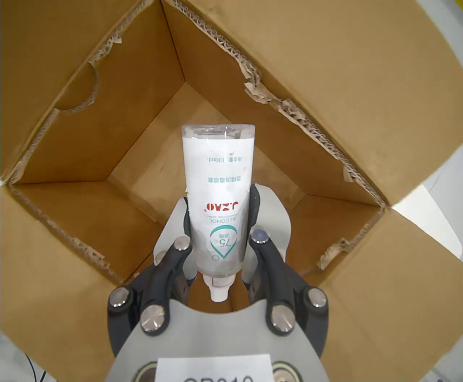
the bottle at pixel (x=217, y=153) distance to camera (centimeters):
7.8
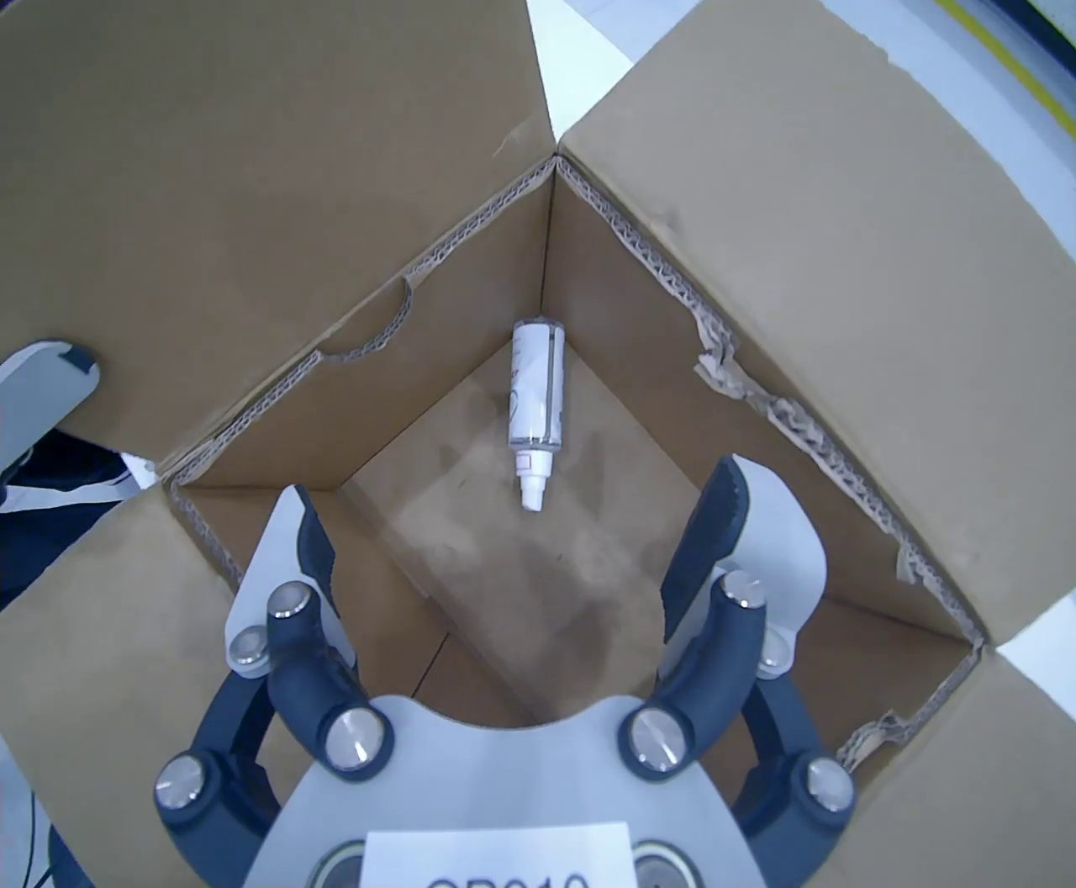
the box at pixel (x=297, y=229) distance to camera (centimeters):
14.3
